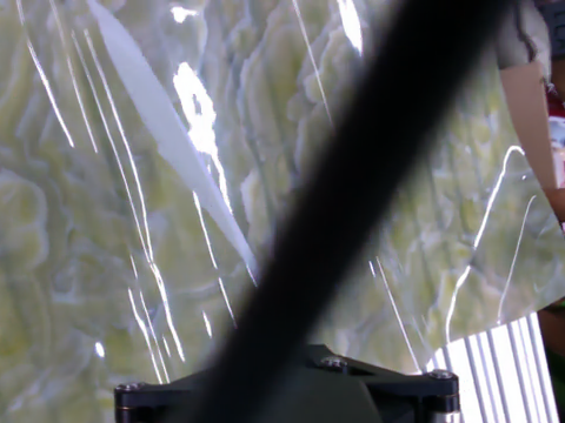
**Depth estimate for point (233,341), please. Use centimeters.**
About 61.1 cm.

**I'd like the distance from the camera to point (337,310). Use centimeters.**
Looks like 66.5 cm.

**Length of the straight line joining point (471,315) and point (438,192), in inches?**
Best guess: 7.1 in.

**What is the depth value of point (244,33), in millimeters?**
Maybe 620 mm.

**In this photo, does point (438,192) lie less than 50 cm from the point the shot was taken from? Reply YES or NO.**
NO

